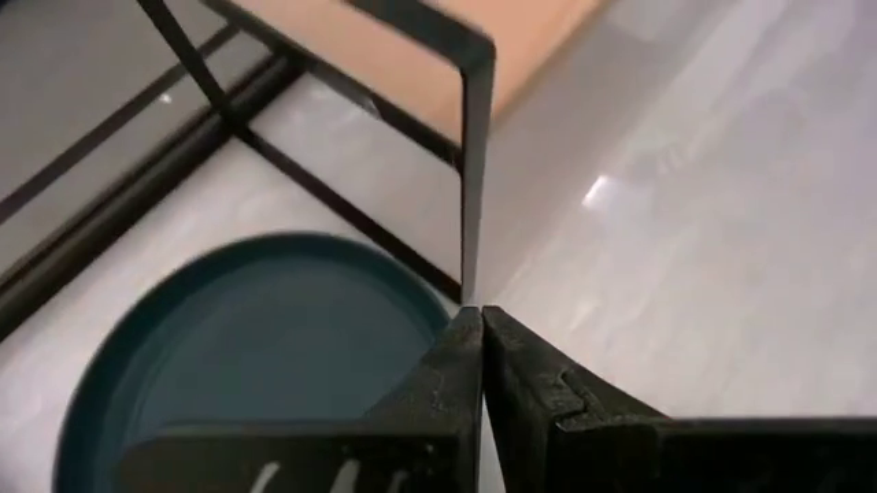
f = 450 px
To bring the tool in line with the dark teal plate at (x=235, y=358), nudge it left.
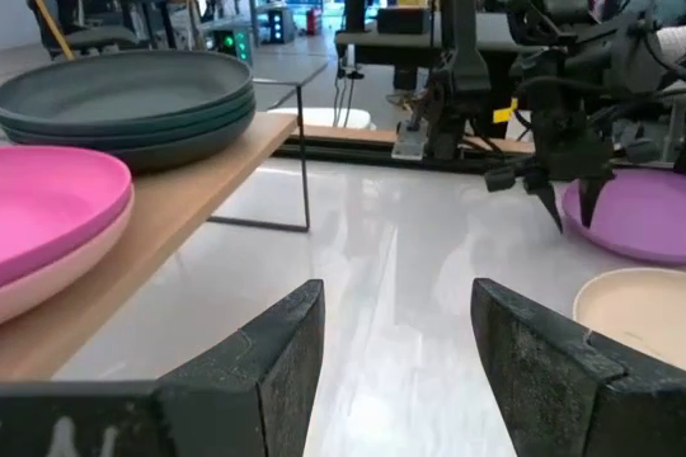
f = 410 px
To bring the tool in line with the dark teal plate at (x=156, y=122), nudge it left.
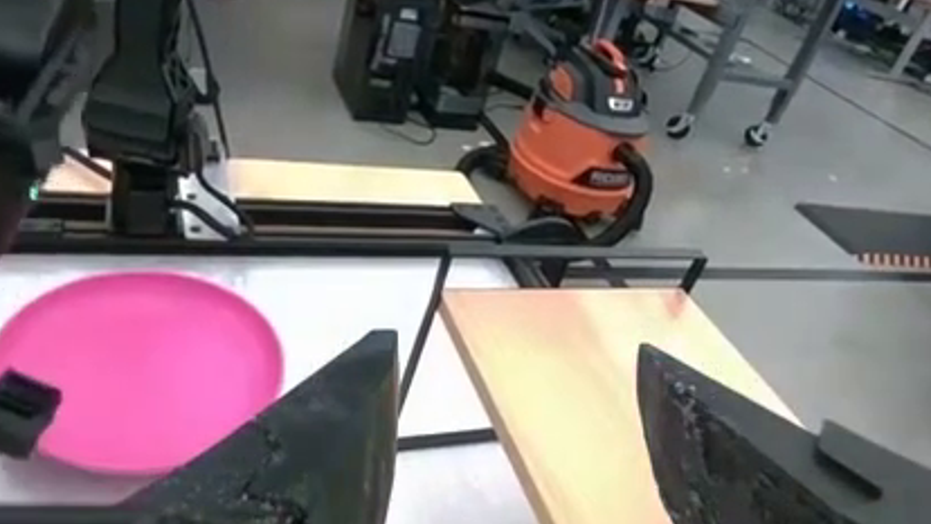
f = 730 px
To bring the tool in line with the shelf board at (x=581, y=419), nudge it right.
